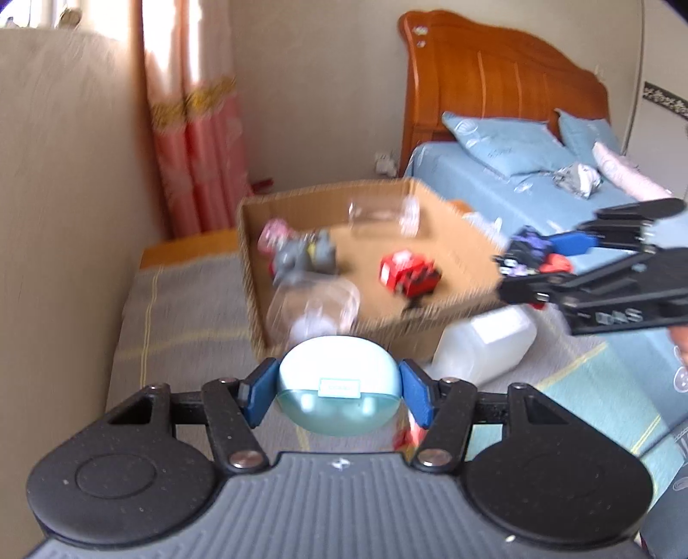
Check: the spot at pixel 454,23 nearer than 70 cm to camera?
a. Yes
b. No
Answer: b
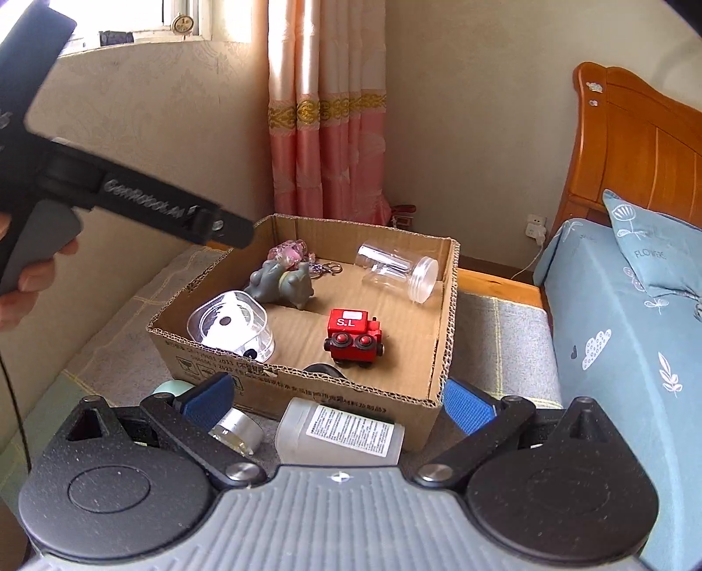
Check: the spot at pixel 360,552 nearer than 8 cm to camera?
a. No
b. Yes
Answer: b
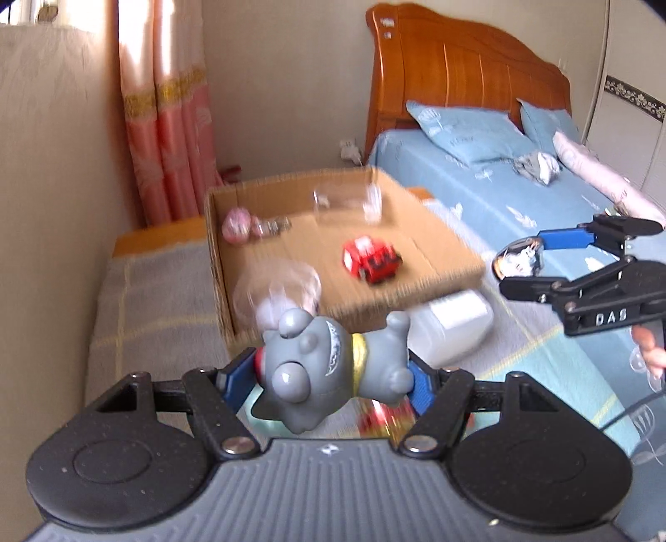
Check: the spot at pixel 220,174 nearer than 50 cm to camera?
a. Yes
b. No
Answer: b
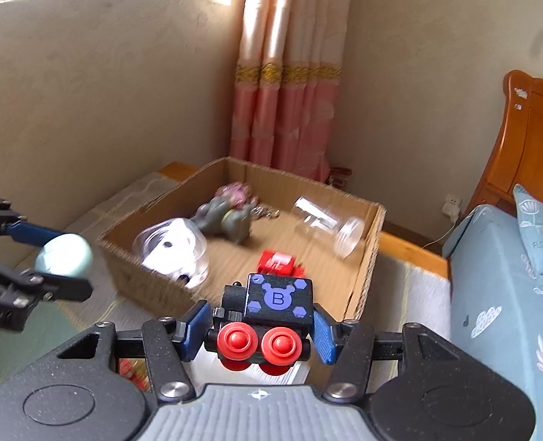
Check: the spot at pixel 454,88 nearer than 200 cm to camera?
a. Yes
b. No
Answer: a
